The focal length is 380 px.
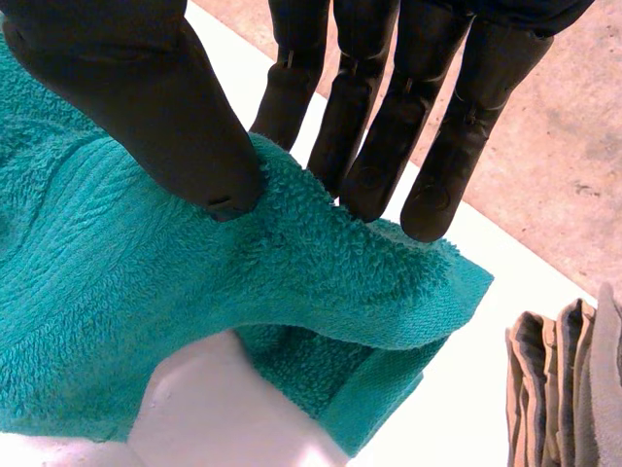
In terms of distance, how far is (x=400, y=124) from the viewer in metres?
0.122

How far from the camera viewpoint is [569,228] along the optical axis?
1.707 feet

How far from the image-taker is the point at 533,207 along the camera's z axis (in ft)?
1.755

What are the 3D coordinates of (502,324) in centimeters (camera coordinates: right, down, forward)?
(17.4, 8.4, 33.9)

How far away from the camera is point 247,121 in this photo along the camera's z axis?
41.0 cm

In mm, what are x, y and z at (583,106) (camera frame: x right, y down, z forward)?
(345, -155, 474)

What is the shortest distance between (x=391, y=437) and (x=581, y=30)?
517 mm

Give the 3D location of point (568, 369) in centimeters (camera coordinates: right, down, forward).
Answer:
(16.5, 8.8, 24.1)

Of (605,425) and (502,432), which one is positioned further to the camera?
(502,432)

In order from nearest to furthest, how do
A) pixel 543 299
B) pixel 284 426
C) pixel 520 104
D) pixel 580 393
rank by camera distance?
pixel 284 426, pixel 580 393, pixel 543 299, pixel 520 104

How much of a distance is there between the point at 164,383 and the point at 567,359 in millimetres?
247

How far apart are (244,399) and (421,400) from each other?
111 millimetres

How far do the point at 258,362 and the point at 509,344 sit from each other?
0.742ft

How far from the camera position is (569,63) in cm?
46.9

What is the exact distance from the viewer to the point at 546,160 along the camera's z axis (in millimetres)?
511

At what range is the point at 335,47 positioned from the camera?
610 mm

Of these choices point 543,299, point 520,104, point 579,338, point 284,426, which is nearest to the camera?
point 284,426

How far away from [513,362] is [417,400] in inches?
4.52

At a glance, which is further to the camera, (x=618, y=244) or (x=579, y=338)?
(x=618, y=244)

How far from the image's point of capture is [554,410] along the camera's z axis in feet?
0.740

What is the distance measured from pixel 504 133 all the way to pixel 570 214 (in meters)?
0.141

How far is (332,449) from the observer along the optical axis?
0.581ft

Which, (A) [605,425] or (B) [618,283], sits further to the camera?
(B) [618,283]
